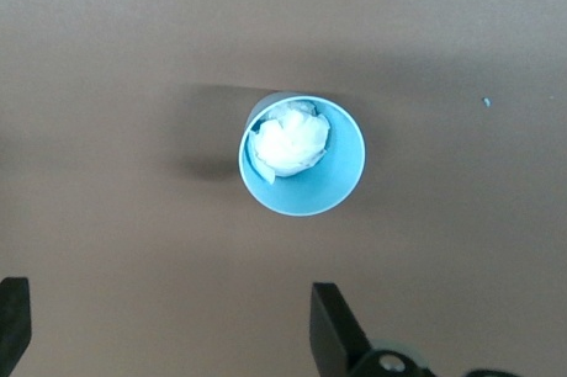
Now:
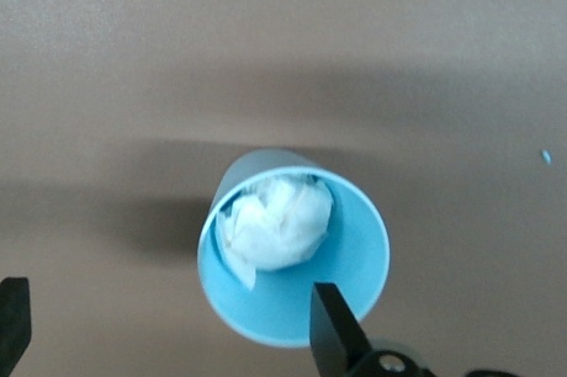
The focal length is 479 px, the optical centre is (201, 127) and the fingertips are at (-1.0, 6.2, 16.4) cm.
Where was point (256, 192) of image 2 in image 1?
[277, 118]
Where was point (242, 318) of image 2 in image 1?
[267, 201]
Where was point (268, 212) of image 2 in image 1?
[284, 133]
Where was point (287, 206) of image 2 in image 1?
[297, 129]
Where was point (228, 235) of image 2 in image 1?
[257, 147]
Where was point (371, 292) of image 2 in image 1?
[349, 187]
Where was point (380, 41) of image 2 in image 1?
[367, 14]
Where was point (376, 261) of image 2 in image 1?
[355, 167]
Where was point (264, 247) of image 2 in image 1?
[281, 157]
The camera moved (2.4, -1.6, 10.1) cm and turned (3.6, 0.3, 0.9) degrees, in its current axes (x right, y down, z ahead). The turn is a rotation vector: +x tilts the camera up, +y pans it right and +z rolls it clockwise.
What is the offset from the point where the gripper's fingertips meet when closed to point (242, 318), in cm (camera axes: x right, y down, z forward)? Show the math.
In image 1: (267, 201)
Lens distortion: small
Corrected for the turn = (267, 201) rotated by (-3.6, -0.3, -0.9) degrees = (267, 231)
Shift in y = 231 - 318 = -87 px
Pixels from centre = 231 - 127 = 104 px
Depth = (focal length * move down - pixels from centre * move ahead) / shift = (479 * (-1.6) - 104 * 10.1) / (-87) = (-766.4 - 1050.4) / (-87) = -1816.8 / (-87) = 20.9 cm
Right of the camera = (x - centre x) * depth / focal length = (242 - 201) * 20.9 / 479 = 1.8 cm
Down from the camera = (y - centre y) * depth / focal length = (318 - 127) * 20.9 / 479 = 8.3 cm
From the fingertips = (right, down, depth) - fingertips = (1.8, 8.3, 20.9) - (-1.0, 6.2, 16.4) = (2.8, 2.1, 4.5) cm
Between the fingers? no
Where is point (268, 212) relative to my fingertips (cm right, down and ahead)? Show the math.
In image 1: (284, 133)
Lens distortion: small
Corrected for the turn = (284, 133) rotated by (-3.6, -0.3, -0.9) degrees = (282, 162)
Shift in y = 162 - 212 = -50 px
Pixels from centre = 162 - 127 = 35 px
Depth = (focal length * move down - pixels from centre * move ahead) / shift = (479 * (-1.6) - 35 * 10.1) / (-50) = (-766.4 - 353.5) / (-50) = -1119.9 / (-50) = 22.4 cm
Right of the camera = (x - centre x) * depth / focal length = (268 - 201) * 22.4 / 479 = 3.1 cm
Down from the camera = (y - centre y) * depth / focal length = (212 - 127) * 22.4 / 479 = 4.0 cm
From the fingertips = (right, down, depth) - fingertips = (3.1, 4.0, 22.4) - (-1.0, 6.2, 16.4) = (4.1, -2.2, 6.0) cm
Between the fingers? no
